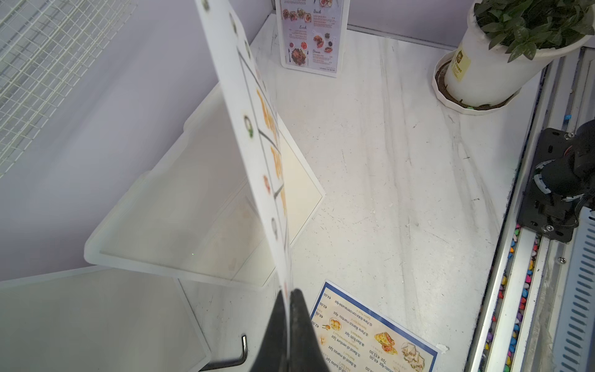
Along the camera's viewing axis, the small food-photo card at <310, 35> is 19 in out.
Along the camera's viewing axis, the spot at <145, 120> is 19 in out.
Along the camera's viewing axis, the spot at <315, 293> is 16 in out.
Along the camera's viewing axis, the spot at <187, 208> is 9 in out.
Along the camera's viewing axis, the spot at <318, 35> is 19 in out.
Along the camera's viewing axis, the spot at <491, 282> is 14 in out.
